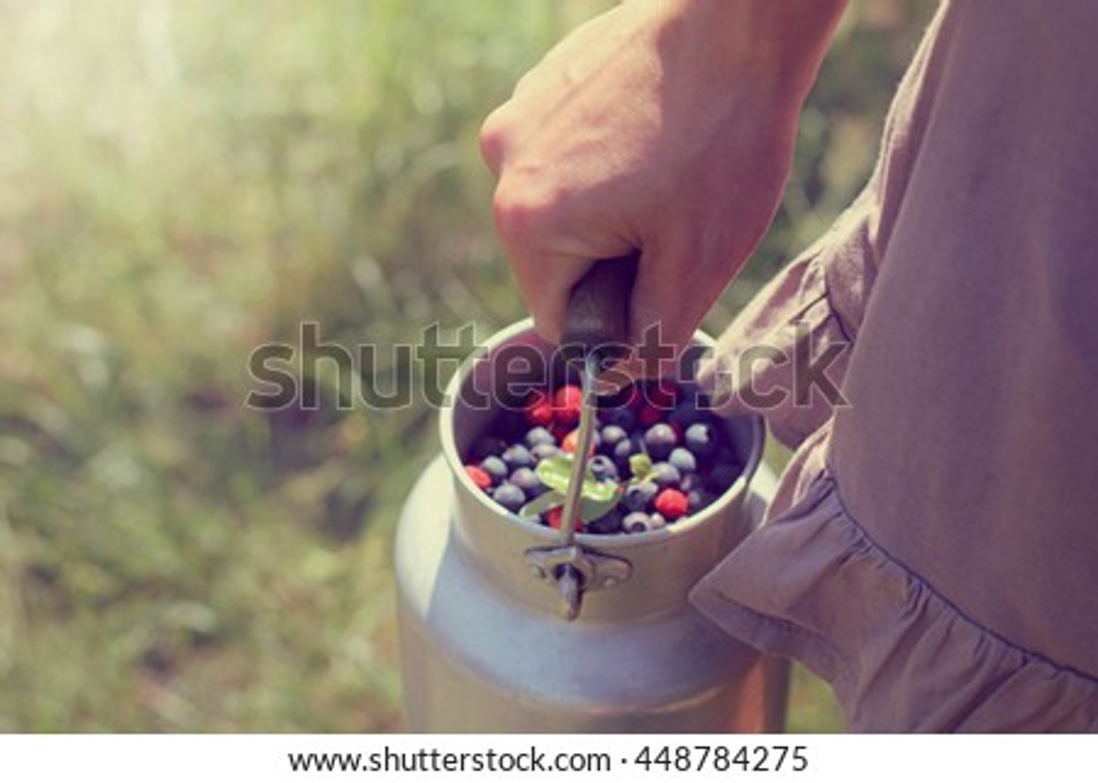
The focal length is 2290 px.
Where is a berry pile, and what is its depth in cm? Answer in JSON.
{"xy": [623, 462], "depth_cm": 88.0}
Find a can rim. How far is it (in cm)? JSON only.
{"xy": [586, 535], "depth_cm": 81.9}
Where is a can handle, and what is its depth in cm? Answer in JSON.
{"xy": [591, 357], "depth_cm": 76.0}
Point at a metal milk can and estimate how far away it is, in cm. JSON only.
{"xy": [518, 606], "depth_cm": 87.0}
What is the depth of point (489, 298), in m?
1.252
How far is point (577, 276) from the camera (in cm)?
76.4
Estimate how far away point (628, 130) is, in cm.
74.8
